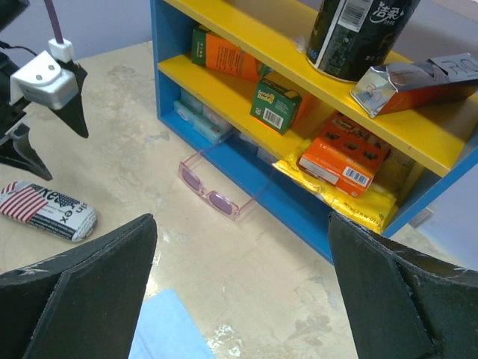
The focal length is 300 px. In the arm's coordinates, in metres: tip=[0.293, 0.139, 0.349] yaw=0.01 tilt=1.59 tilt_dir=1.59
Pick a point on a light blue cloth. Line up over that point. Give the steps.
Light blue cloth: at (166, 334)
Where the gripper would land: (201, 355)
Gap right in the picture ≈ -0.050 m
Gap up in the picture ≈ 0.023 m
Picture right, in the arm's axes = (cos(yaw), sin(yaw)) = (cos(0.01), sin(0.01)) = (1.000, 0.010)
Picture up, in the arm's axes = (-sin(yaw), cos(yaw)) = (-0.010, 1.000)
Move = gap right × picture right + gap up × picture up = -0.050 × (1.000, 0.010) + 0.023 × (-0.010, 1.000) = (-0.050, 0.022) m
Target = tip + move = (0.293, 0.139) + (-0.050, 0.022) = (0.243, 0.161) m
Distance to move = √((-0.050)² + 0.022²) = 0.055 m
Lined up before moving (within 0.02 m)? 0.055 ≥ 0.02, so no
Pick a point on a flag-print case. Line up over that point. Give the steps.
Flag-print case: at (28, 203)
Where the gripper would land: (201, 355)
Gap right in the picture ≈ -0.287 m
Gap up in the picture ≈ 0.186 m
Picture right, in the arm's axes = (cos(yaw), sin(yaw)) = (cos(0.01), sin(0.01)) = (1.000, 0.010)
Picture up, in the arm's axes = (-sin(yaw), cos(yaw)) = (-0.010, 1.000)
Move = gap right × picture right + gap up × picture up = -0.287 × (1.000, 0.010) + 0.186 × (-0.010, 1.000) = (-0.289, 0.183) m
Target = tip + move = (0.293, 0.139) + (-0.289, 0.183) = (0.004, 0.322) m
Distance to move = √((-0.289)² + 0.183²) = 0.342 m
Lined up before moving (within 0.02 m)? 0.342 ≥ 0.02, so no
